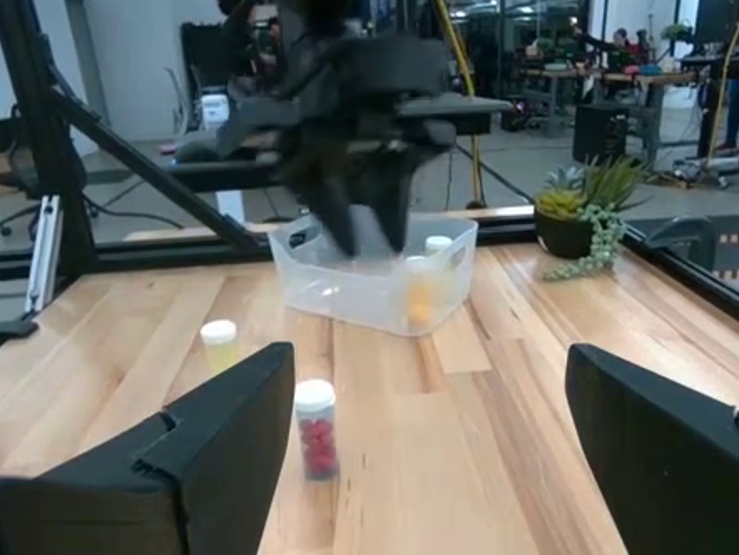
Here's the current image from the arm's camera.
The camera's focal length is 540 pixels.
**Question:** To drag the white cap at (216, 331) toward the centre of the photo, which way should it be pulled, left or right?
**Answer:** right

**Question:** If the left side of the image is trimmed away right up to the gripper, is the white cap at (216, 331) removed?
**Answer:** yes

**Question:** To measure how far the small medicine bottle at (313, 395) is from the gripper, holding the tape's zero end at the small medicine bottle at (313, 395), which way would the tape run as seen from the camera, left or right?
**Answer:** right

